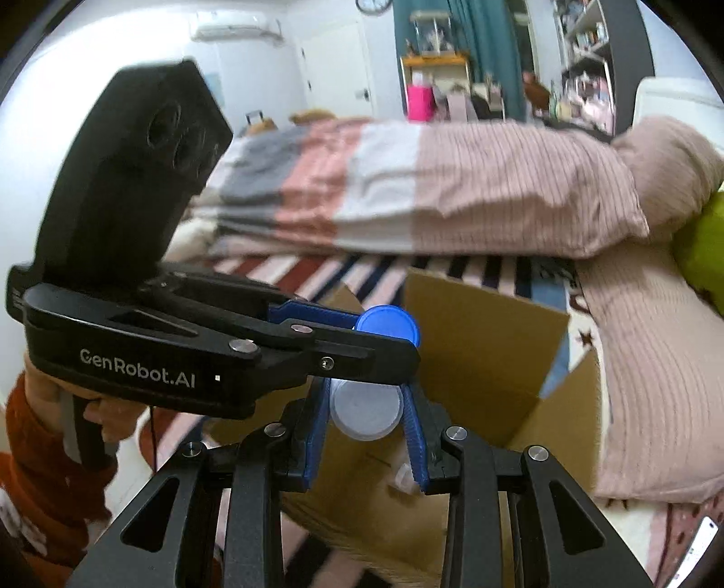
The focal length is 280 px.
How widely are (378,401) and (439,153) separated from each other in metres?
0.530

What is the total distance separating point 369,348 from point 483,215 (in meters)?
0.417

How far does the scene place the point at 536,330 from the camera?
17.1 cm

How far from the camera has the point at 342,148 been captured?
1.957ft

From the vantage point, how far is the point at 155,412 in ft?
1.075

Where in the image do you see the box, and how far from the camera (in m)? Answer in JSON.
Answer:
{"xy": [489, 344], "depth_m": 0.195}

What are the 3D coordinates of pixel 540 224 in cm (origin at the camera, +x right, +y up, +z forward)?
(29.7, 13.8, 37.6)

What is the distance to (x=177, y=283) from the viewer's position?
10.6 cm

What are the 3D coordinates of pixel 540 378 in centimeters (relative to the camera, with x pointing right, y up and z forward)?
(13.9, -5.4, 17.7)

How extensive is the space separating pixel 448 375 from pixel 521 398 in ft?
0.224

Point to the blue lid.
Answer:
(388, 327)

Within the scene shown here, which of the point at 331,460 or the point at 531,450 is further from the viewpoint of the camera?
the point at 331,460

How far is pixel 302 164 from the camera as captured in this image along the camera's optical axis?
0.610 metres

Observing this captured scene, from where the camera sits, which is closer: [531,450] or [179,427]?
[531,450]

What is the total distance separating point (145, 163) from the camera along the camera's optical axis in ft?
0.214

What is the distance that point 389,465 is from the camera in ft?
0.815

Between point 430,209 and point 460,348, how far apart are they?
1.059 feet

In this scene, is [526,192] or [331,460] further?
[526,192]

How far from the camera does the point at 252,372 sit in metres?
0.060
